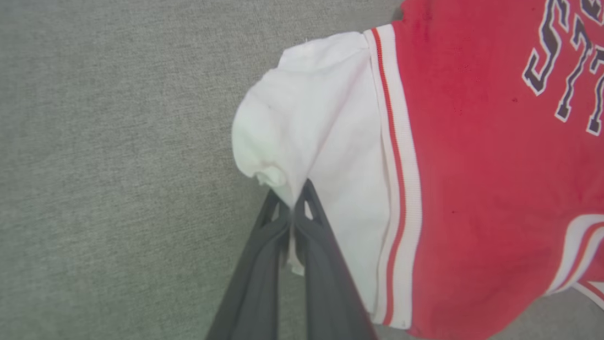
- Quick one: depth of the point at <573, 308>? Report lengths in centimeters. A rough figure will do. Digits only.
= 16
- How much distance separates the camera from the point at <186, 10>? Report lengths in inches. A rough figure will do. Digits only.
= 7
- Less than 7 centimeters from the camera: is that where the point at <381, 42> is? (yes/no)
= no
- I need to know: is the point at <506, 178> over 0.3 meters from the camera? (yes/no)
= no
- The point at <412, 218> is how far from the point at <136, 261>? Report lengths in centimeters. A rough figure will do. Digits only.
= 14
